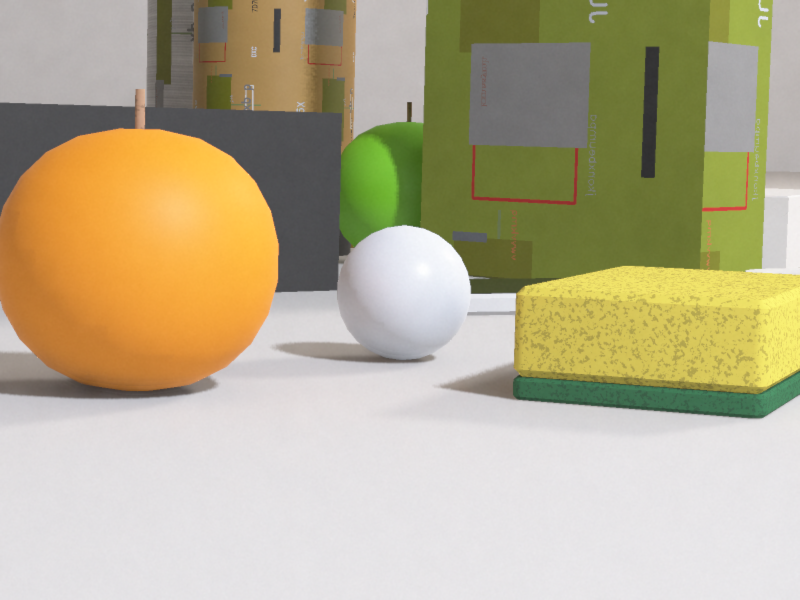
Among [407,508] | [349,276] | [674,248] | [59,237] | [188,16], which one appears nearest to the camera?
[407,508]

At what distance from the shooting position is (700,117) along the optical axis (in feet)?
2.714

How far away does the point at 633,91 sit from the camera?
84.7 cm

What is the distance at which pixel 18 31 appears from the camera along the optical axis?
366.7 cm

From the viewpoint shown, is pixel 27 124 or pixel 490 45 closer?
pixel 27 124

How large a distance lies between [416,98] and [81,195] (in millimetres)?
3523

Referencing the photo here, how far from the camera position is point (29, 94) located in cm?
368.5

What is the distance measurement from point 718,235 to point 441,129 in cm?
15.0

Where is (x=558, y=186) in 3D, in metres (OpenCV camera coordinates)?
(0.072, -0.052, 0.874)

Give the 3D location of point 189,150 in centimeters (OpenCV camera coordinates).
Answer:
(-5.2, -3.7, 47.4)

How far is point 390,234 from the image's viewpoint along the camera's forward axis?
0.560m

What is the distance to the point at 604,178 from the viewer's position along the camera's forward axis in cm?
85.9

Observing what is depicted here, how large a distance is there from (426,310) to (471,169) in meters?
0.360

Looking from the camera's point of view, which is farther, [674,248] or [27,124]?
[674,248]

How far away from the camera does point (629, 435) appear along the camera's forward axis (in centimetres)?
43.7

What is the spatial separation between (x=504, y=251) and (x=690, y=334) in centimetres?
42.6

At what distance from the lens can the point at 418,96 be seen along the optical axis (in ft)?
12.992
